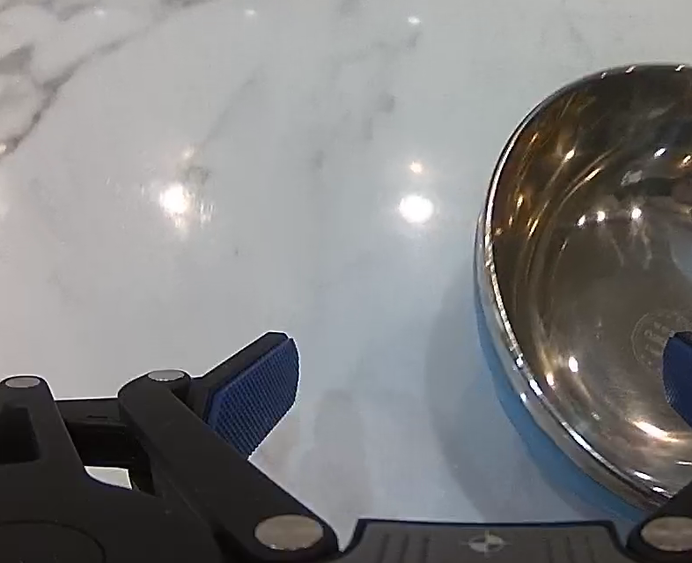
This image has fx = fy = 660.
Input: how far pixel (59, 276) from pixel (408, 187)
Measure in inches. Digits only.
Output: 5.0
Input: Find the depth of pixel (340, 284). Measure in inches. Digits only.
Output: 8.3
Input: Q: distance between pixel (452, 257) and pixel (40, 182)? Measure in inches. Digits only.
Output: 6.2
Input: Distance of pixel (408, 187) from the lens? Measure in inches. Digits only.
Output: 9.0
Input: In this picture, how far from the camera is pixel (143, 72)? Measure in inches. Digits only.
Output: 10.1
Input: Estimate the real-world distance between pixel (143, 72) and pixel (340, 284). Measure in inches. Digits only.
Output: 5.1
